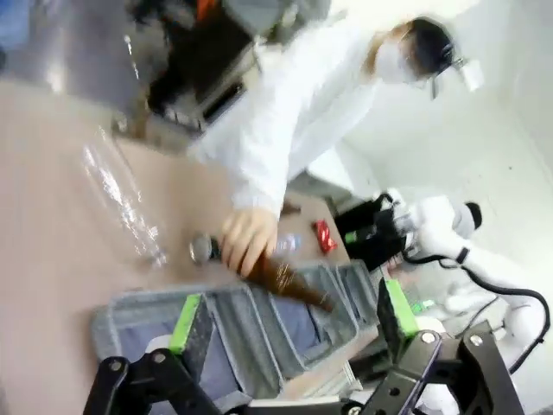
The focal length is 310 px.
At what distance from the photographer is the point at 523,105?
7.519ft

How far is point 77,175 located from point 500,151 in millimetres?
3618

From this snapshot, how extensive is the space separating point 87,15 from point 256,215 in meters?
2.49

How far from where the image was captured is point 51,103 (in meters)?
1.34

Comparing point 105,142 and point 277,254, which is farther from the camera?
point 277,254

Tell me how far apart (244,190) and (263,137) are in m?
0.11

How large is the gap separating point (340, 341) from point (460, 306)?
1547mm

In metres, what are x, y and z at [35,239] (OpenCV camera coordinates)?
(-0.344, 0.038, 0.352)

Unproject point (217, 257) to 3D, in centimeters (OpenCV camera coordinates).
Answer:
(-11.8, 8.9, 60.7)

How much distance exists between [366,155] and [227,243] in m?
3.04

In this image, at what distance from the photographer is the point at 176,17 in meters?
2.12

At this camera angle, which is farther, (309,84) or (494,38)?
(494,38)

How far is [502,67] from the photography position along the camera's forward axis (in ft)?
7.14

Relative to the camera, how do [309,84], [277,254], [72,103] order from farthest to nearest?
[72,103], [277,254], [309,84]

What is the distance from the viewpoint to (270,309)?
1.873 feet

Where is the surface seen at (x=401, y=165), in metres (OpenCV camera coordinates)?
(1.464, -0.550, 3.461)

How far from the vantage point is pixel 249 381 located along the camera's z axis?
0.53 metres

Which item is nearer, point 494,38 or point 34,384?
point 34,384

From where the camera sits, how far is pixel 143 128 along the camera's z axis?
178.4 cm

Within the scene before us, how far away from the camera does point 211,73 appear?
1.51 metres

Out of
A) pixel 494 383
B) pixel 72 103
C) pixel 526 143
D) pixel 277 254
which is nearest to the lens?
pixel 494 383

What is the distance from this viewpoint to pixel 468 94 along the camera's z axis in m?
2.59

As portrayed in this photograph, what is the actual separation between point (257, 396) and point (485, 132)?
3.52 m
